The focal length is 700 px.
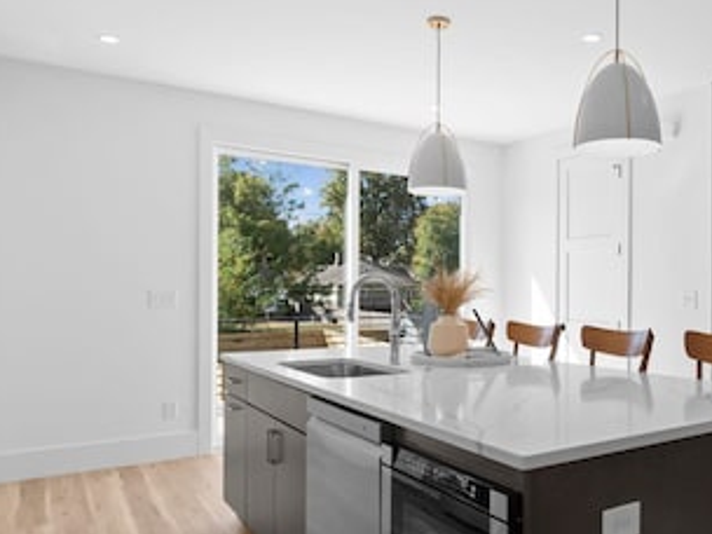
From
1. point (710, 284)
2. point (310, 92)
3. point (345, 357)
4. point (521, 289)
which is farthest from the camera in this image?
point (521, 289)

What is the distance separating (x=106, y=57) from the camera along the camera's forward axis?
4.45 meters

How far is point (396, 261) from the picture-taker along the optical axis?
228 inches

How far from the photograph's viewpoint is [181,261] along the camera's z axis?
4.99m

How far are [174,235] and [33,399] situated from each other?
1262 mm

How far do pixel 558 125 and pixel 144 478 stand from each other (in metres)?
3.80

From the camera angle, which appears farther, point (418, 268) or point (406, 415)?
point (418, 268)

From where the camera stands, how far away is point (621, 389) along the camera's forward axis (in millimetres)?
2045

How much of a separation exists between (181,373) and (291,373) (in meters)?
2.49

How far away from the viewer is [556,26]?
11.1ft

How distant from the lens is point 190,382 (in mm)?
4966

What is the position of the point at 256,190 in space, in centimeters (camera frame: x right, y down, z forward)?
(-66, -54, 533)

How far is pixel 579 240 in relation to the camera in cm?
521

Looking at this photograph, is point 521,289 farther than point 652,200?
Yes

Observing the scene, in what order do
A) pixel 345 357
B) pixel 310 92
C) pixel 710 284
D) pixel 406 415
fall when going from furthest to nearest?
pixel 310 92 > pixel 710 284 > pixel 345 357 > pixel 406 415

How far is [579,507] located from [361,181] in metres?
4.42

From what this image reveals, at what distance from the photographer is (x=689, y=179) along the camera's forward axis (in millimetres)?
4221

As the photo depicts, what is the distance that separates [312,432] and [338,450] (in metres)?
0.20

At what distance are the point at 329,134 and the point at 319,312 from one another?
1348 millimetres

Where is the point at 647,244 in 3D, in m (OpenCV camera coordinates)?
(2.03, -0.16, 4.55)

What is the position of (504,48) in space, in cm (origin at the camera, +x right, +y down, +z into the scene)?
(82, -120, 376)

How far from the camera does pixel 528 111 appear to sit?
5016mm

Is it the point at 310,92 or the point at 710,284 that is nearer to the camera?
the point at 710,284
